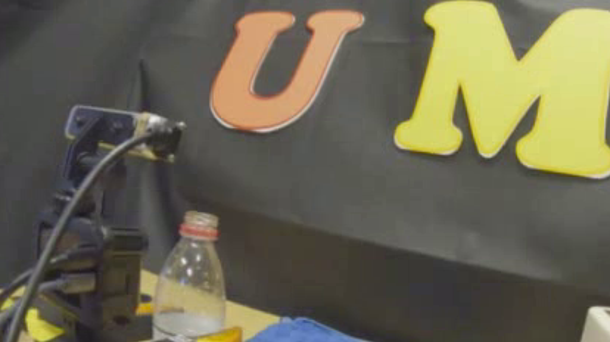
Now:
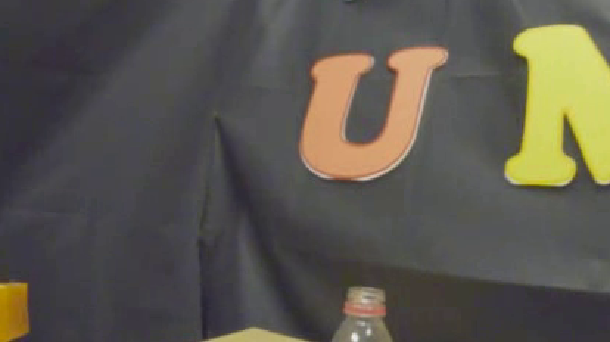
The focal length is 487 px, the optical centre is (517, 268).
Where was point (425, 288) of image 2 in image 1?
[301, 241]
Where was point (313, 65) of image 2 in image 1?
[239, 18]
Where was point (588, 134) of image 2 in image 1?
[479, 108]
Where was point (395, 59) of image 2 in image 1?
[314, 20]
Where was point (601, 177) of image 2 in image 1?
[485, 150]
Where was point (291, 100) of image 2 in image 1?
[211, 50]
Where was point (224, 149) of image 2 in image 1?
[144, 95]
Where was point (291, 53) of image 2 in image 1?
[222, 6]
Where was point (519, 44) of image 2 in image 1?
[430, 16]
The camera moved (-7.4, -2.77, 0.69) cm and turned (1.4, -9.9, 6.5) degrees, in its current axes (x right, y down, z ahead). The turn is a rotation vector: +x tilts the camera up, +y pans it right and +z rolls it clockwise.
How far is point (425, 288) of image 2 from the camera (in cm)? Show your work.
Same point in image 1: (301, 241)
Lens distortion: too large to triangulate
Depth by eye: about 84.2 cm
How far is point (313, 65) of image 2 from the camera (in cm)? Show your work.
Same point in image 1: (239, 18)
Lens distortion: too large to triangulate
Depth by eye: about 91.2 cm
